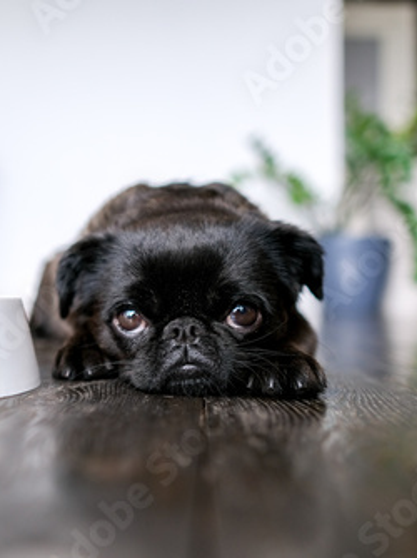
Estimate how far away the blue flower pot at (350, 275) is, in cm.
179.3
